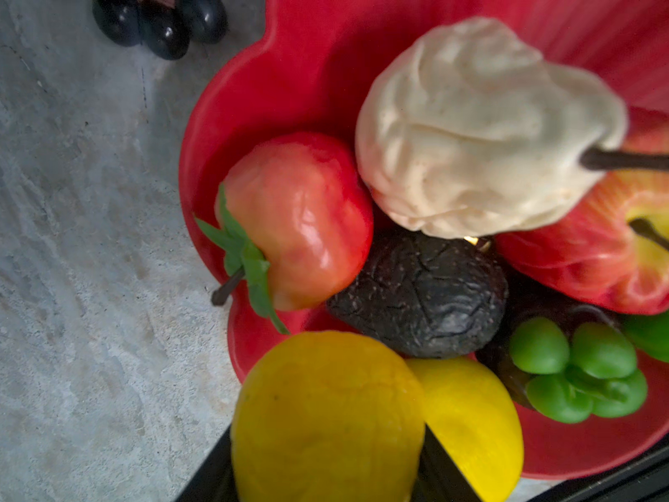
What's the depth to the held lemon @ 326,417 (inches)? About 2.5 in.
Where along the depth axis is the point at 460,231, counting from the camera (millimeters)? About 96 mm.
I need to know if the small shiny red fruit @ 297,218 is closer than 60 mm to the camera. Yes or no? No.
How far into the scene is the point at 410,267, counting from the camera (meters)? About 0.115 m.
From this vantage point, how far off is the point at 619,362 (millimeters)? About 111 mm.
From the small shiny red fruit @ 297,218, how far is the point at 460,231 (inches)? About 2.2 in.
